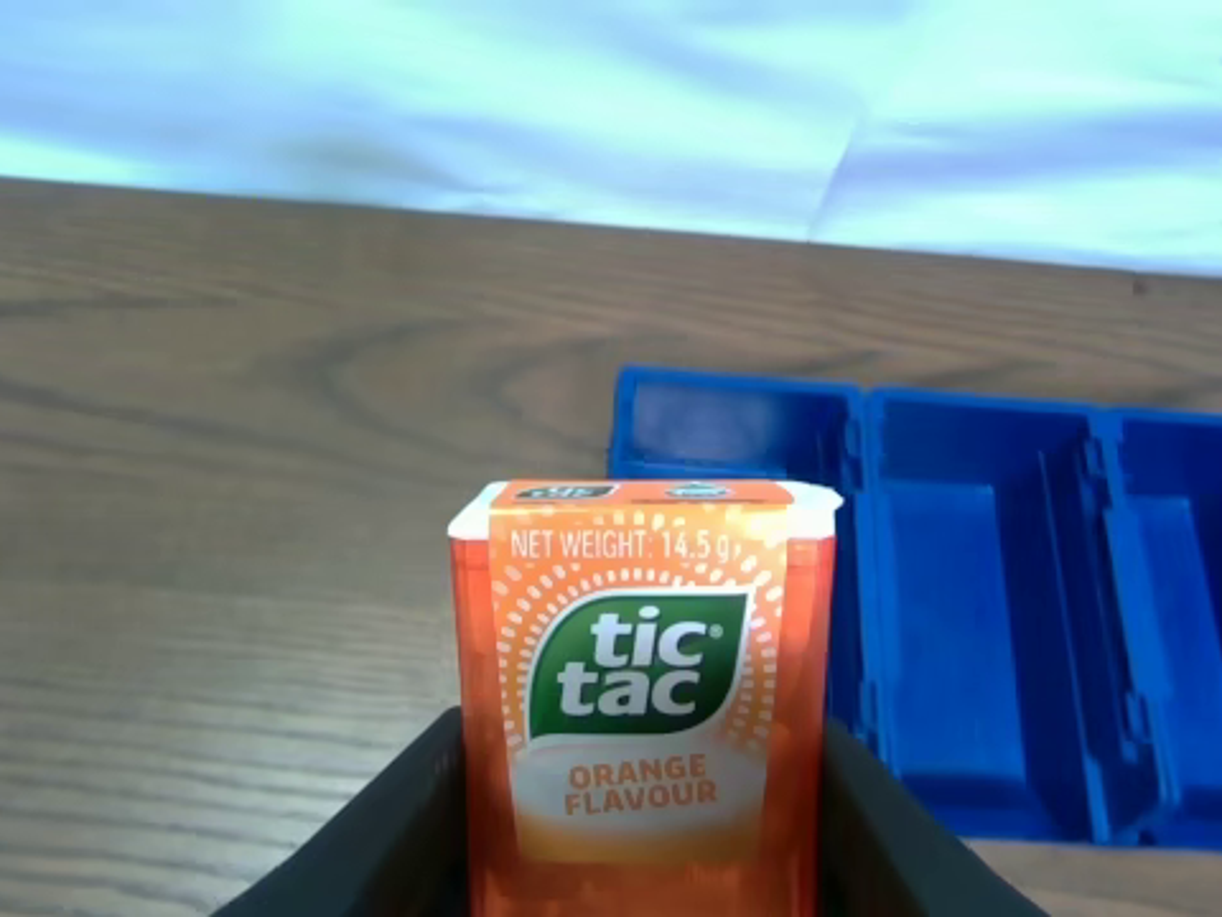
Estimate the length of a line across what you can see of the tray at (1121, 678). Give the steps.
True size ≈ 17.3 cm
Opposite edges: (1008, 836), (1043, 404)
Size in pixels = √((1043 − 1008)² + (836 − 404)²) = 433 px
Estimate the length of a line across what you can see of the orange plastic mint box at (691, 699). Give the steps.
True size ≈ 3.5 cm
Opposite edges: (464, 699), (821, 699)
Size in pixels = 821 − 464 = 357 px
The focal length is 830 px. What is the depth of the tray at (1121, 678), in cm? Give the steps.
Depth = focal length × true size / size in pixels = 830 × 17.3 / 433 = 33.2 cm
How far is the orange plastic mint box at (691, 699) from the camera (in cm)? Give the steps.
Depth = focal length × true size / size in pixels = 830 × 3.5 / 357 = 8.1 cm
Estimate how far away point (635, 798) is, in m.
0.082
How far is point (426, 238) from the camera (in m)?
0.438
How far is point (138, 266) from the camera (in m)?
0.419
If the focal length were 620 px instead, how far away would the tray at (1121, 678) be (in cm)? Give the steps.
Depth = focal length × true size / size in pixels = 620 × 17.3 / 433 = 24.8 cm
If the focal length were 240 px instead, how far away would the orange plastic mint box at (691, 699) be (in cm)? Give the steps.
Depth = focal length × true size / size in pixels = 240 × 3.5 / 357 = 2.4 cm
